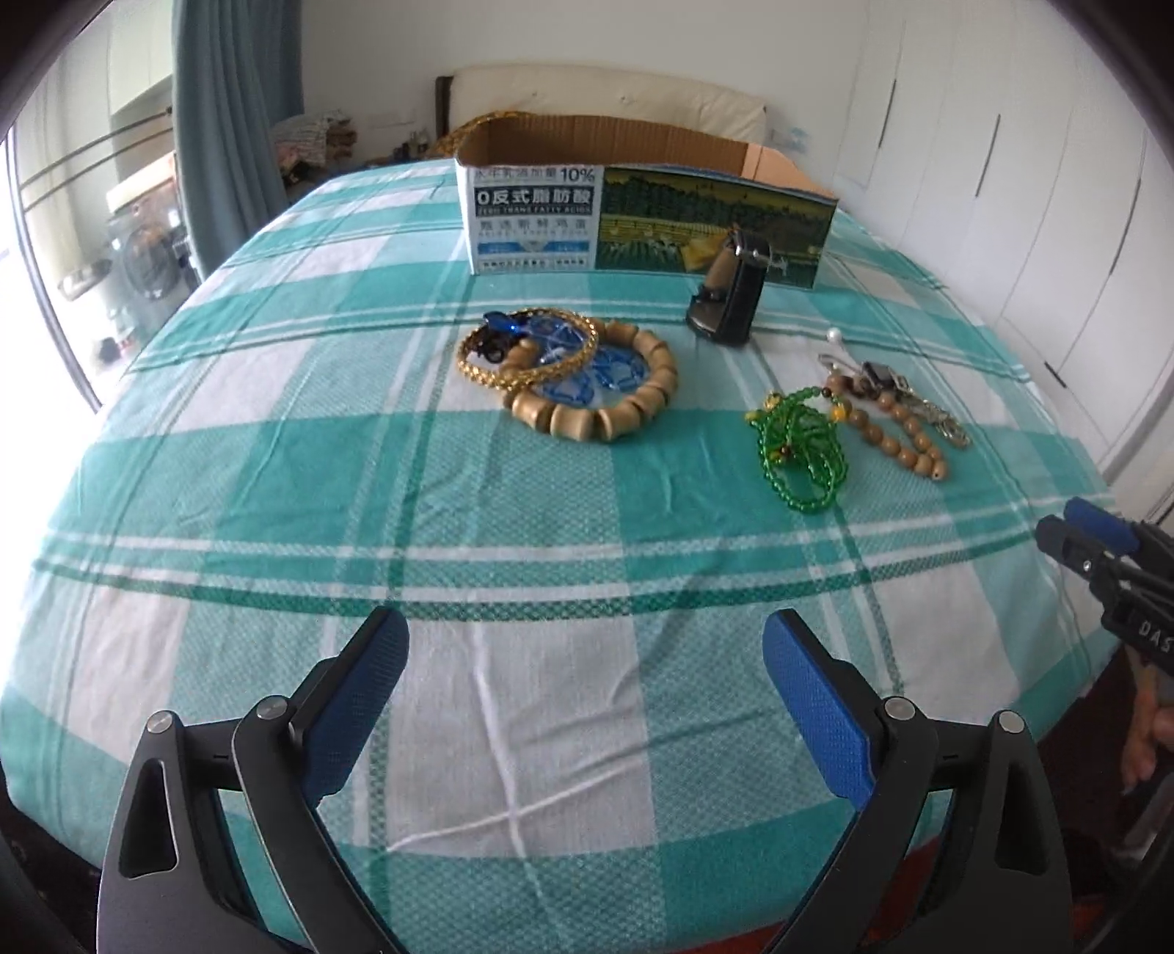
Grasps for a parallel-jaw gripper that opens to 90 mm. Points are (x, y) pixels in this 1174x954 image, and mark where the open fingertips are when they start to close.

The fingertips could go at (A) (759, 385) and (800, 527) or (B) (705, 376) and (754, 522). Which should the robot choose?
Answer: A

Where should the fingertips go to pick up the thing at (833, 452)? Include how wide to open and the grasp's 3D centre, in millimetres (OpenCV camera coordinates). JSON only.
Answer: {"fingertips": [[722, 425], [861, 446]], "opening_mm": 77, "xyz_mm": [100, -23, 193]}

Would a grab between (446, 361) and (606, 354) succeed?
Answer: Yes

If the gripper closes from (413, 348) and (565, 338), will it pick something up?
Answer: No

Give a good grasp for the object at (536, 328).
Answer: [[435, 371], [618, 377]]

